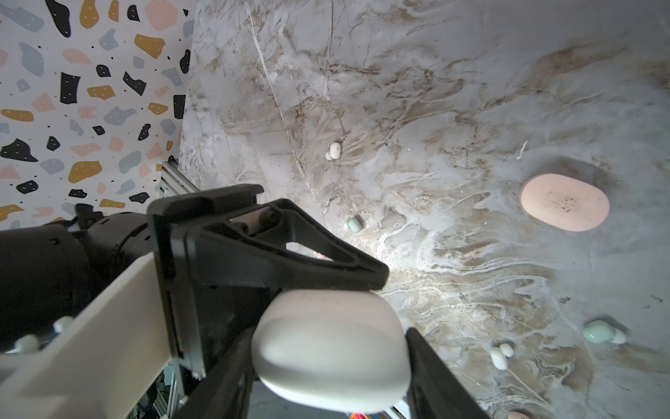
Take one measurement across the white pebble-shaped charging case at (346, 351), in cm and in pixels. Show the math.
Actual size: about 5.7 cm
Opposite edges: (251, 350), (408, 352)
Size in the image = sqrt((408 - 251)^2 + (352 - 350)^2) = 157 px
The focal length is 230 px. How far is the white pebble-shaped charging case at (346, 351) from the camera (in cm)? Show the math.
Depth = focal length * actual size / size in the image = 230 * 5.7 / 157 = 8.4 cm
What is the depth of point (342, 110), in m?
0.333
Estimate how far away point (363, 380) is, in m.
0.080
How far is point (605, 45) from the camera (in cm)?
19.7
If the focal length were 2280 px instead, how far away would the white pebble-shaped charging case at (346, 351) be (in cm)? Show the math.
Depth = focal length * actual size / size in the image = 2280 * 5.7 / 157 = 82.8 cm
